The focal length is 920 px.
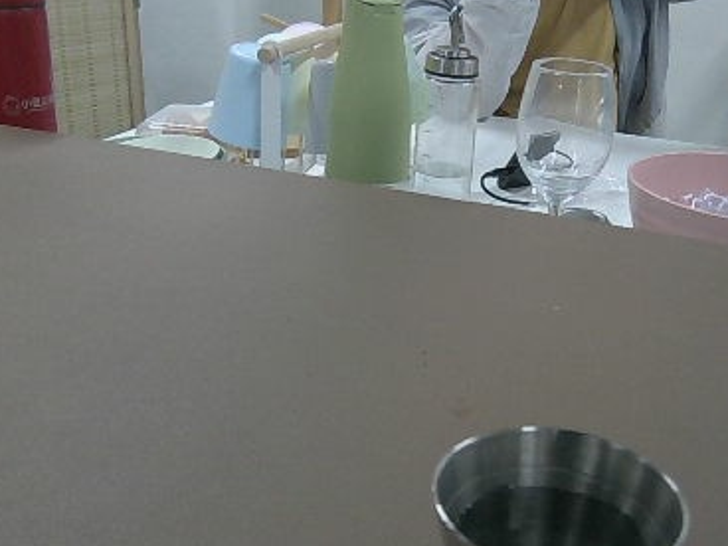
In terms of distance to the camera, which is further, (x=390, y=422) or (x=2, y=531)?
(x=390, y=422)

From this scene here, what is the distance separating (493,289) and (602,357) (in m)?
0.092

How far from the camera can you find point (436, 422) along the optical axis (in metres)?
0.400

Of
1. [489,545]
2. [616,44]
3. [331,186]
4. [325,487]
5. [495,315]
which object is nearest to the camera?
[489,545]

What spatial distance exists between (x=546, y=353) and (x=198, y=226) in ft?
0.847

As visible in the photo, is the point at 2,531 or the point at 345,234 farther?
the point at 345,234

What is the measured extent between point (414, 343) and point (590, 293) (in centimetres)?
12.5

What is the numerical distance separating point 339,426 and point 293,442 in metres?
0.022

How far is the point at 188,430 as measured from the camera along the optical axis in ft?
1.291

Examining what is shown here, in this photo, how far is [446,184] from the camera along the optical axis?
0.908m

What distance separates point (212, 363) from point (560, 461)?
281 mm

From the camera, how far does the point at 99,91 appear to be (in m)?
2.005

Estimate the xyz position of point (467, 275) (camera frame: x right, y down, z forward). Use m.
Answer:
(0.062, 0.002, 0.548)

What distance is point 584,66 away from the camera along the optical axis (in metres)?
0.705

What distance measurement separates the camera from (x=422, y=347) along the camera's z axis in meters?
0.463

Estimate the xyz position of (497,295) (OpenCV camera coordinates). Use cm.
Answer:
(7.6, 1.3, 52.3)

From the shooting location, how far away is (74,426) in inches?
15.59

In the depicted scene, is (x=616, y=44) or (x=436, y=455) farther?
(x=616, y=44)

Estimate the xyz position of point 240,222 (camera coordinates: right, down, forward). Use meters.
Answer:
(-0.080, -0.033, 0.617)

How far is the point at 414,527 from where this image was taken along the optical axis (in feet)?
1.102

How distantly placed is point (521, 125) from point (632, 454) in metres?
0.565

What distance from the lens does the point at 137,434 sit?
0.390 m

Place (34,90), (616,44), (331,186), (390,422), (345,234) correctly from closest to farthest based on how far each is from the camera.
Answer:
(390,422) → (345,234) → (331,186) → (34,90) → (616,44)
